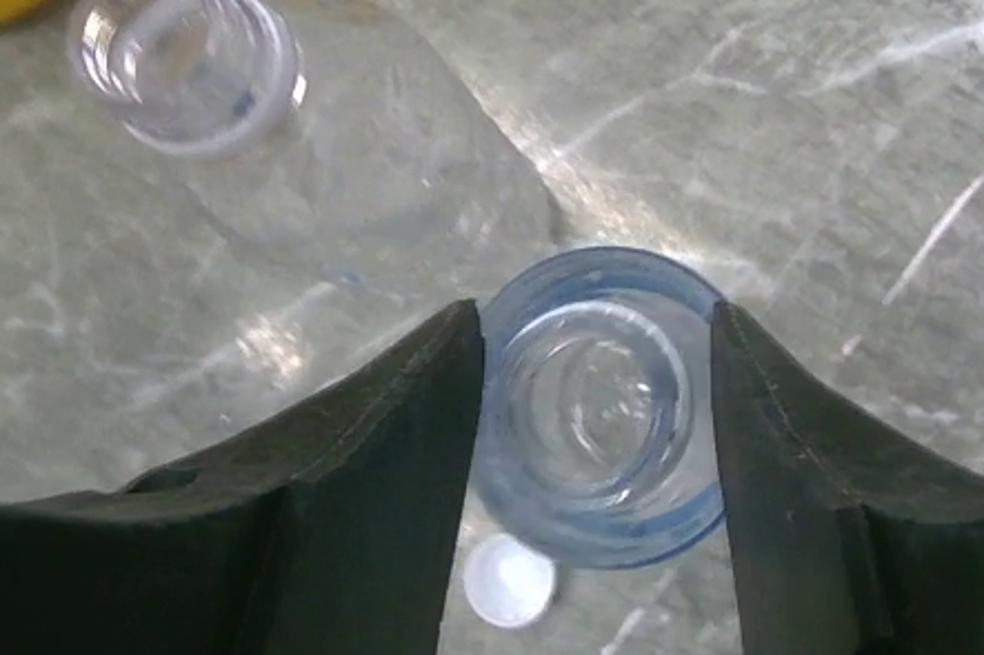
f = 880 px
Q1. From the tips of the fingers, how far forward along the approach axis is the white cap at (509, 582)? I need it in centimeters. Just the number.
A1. 1.7

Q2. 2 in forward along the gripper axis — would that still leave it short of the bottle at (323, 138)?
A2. no

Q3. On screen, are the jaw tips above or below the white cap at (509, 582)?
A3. above

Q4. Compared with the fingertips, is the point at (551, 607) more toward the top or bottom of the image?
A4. bottom

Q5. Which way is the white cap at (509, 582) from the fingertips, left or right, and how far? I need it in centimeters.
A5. left: 3.5

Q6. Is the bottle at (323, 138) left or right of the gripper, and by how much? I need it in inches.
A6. left: 2.0

